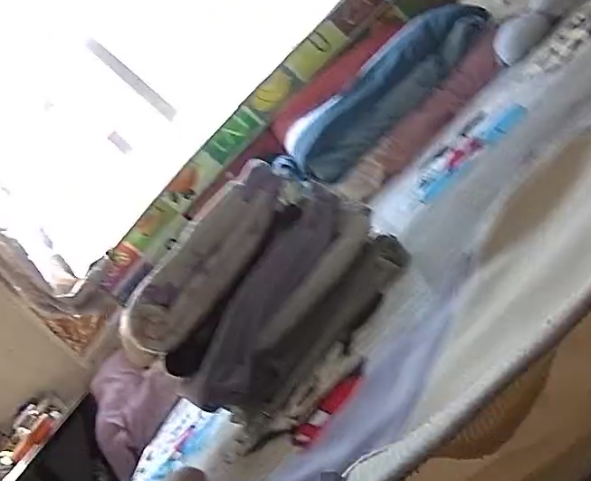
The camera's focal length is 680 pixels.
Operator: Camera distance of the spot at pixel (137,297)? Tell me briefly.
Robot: 69 cm from the camera.
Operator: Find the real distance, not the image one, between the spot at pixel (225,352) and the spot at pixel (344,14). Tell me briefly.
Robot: Roughly 145 cm.
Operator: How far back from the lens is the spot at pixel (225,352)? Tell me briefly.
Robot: The depth is 66 cm.
